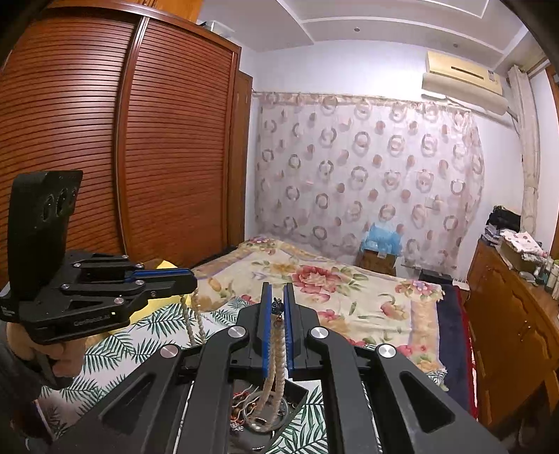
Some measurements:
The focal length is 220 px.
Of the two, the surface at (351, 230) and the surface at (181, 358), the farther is the surface at (351, 230).
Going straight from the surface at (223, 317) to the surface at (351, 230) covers 155.4cm.
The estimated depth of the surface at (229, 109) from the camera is 120.5cm.
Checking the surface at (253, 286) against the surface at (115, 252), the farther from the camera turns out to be the surface at (253, 286).
